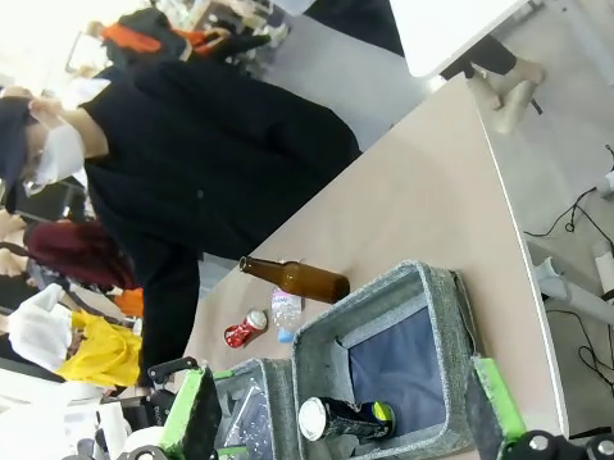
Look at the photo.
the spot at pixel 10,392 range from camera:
462 cm.
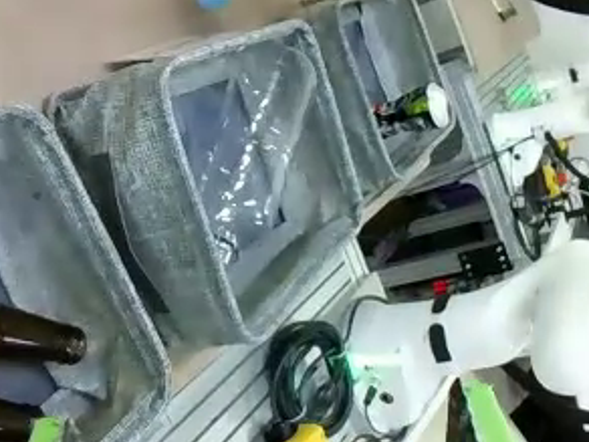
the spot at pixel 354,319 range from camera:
107 cm.
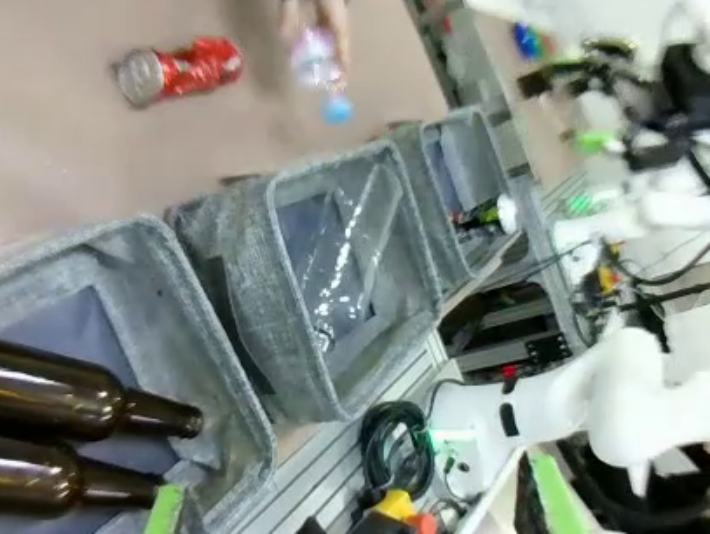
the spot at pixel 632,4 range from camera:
285 cm.
